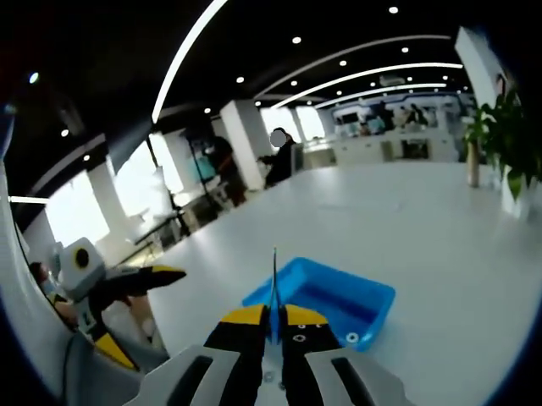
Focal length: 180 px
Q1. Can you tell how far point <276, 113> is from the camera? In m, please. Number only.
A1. 4.722

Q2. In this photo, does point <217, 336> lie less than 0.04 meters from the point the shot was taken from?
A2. No.

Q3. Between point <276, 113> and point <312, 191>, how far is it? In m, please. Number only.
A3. 4.930

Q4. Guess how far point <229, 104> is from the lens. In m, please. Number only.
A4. 3.680

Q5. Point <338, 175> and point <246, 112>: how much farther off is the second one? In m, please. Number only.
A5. 2.926

